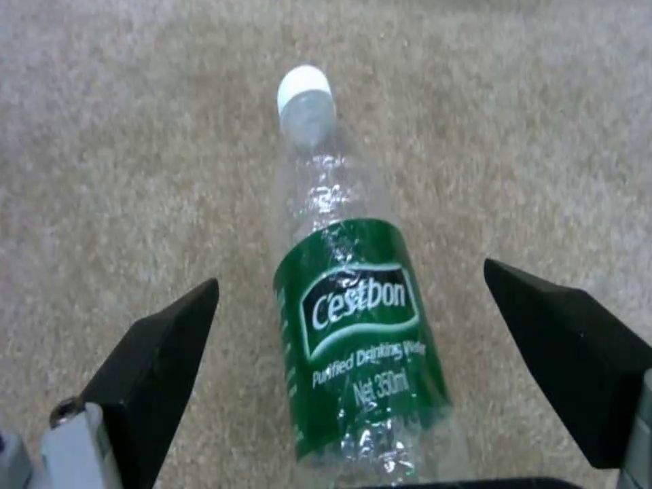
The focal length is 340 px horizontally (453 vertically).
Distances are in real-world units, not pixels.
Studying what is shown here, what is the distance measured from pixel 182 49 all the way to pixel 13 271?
0.142m

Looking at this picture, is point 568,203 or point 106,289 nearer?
point 106,289

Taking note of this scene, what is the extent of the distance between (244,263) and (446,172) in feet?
0.425

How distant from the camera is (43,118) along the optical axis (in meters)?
0.205

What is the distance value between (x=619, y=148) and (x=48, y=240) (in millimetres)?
352

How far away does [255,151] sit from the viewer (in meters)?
0.205

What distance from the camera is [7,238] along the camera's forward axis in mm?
173

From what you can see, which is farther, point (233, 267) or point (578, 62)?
point (578, 62)

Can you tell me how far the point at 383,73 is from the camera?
0.237 meters

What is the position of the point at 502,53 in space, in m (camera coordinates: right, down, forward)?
(0.134, -0.106, 0.252)

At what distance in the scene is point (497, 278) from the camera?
0.117 meters

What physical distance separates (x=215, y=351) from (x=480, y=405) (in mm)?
127

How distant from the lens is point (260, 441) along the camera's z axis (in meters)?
0.146

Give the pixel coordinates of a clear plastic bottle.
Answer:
[353, 318]

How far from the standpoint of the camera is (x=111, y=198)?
0.186m

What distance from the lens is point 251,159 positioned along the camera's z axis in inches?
7.99

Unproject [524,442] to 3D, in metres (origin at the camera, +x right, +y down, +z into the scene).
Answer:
(0.091, 0.070, 0.152)

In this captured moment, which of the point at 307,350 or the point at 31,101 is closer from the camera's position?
the point at 307,350
